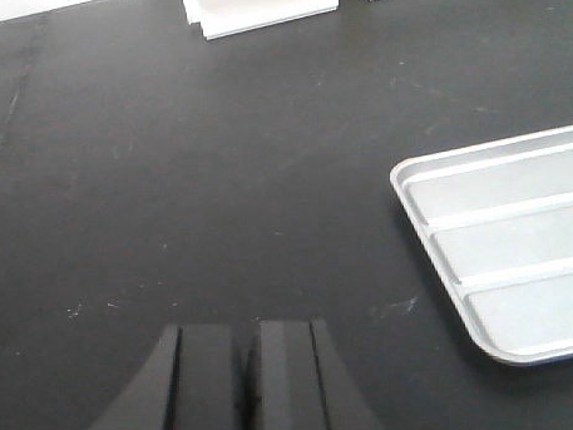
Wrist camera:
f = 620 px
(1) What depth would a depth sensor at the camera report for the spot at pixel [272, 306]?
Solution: 30.1 centimeters.
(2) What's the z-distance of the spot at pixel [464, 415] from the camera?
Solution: 24.5 centimeters.
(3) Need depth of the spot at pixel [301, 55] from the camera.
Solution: 51.7 centimeters.
